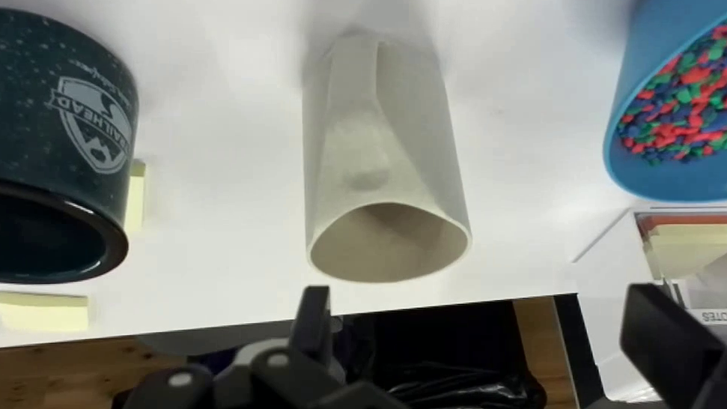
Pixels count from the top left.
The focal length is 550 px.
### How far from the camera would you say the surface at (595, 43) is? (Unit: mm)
292 millimetres

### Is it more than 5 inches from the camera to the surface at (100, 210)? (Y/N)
Y

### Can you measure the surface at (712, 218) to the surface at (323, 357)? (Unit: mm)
446 millimetres

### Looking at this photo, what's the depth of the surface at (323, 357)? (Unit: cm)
13.1 centimetres

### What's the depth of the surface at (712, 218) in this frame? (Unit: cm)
45.6 centimetres

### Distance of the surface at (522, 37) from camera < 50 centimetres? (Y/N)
Y

